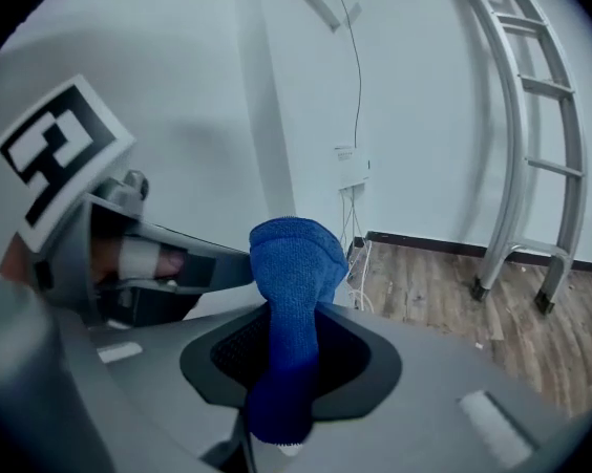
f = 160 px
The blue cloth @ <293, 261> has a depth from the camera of 9.7 cm.
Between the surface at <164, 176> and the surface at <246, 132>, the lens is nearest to the surface at <164, 176>.
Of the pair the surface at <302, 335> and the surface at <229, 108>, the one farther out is the surface at <229, 108>.
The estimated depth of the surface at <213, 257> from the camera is 9.4 cm.
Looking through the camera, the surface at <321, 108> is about 47.6 cm away.
